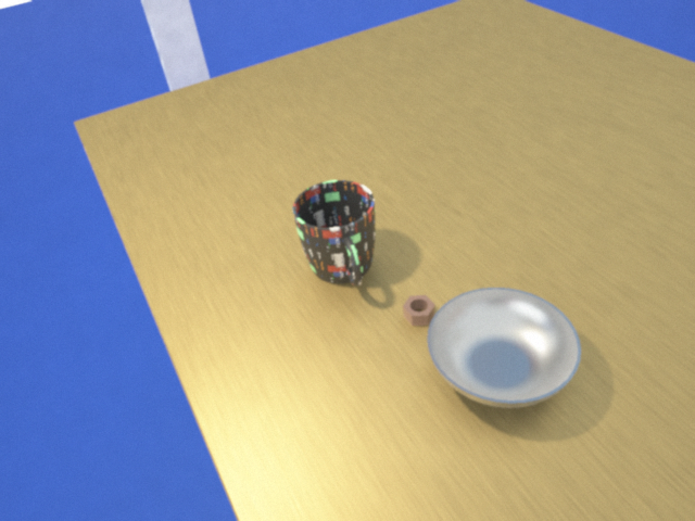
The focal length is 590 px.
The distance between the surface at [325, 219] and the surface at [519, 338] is 29 cm.
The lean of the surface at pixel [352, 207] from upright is 4 deg.
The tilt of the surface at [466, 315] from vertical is 39 deg.
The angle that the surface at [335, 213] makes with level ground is 85 deg.
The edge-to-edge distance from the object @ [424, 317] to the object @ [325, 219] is 6 cm.
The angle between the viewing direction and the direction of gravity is 48 deg.
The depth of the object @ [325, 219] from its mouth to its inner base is 9 cm.
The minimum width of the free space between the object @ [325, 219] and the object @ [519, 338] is 10 cm.
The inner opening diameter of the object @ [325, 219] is 9 cm.
